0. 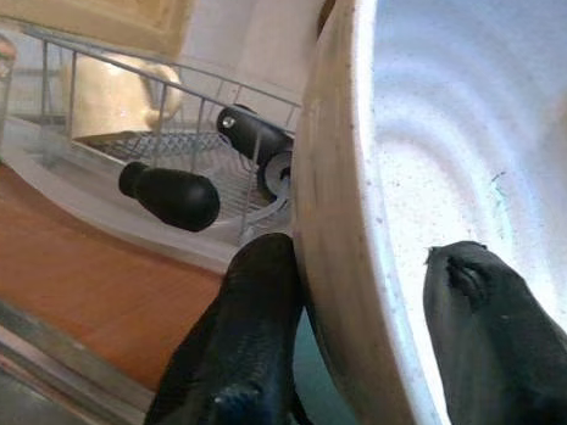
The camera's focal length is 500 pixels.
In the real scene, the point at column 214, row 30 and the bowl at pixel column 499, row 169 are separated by 26.4 inches, point to point.
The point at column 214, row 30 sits 29.9 inches from the camera.
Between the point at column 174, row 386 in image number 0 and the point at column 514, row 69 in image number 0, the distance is 5.7 inches.
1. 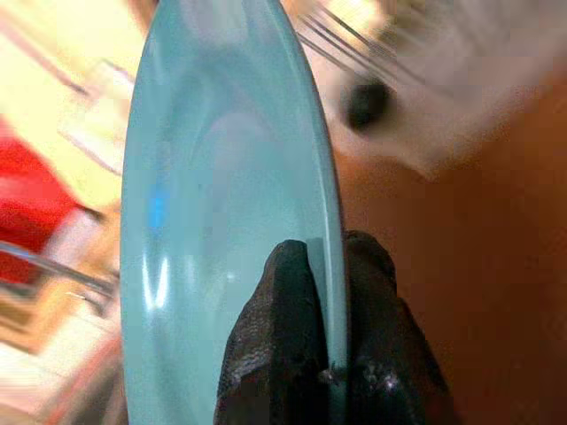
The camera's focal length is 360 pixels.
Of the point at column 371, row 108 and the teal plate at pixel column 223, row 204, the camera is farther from the point at column 371, row 108.
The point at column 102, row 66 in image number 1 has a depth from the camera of 18.8 inches.
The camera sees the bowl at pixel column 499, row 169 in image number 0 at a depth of 6.6 inches.
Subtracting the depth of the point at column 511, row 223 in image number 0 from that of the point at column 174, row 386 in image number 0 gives -4.0 inches.
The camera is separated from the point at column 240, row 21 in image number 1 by 4.0 inches.
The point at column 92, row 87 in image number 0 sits 17.8 inches from the camera.
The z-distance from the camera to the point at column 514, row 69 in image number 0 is 6.1 inches.
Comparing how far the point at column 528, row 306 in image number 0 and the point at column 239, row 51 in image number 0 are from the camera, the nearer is the point at column 528, row 306 in image number 0.
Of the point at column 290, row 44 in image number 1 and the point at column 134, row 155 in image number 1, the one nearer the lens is the point at column 290, row 44 in image number 1.
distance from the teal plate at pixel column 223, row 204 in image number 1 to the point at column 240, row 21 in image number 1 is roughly 3.2 inches
